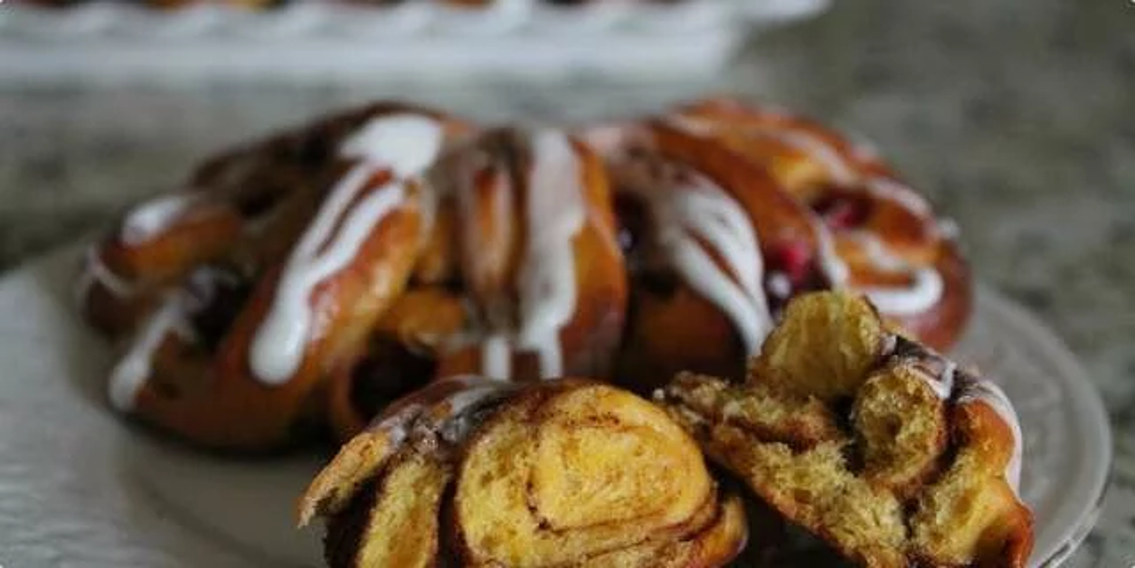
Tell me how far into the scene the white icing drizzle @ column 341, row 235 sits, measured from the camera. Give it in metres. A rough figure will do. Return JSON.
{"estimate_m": 0.59}

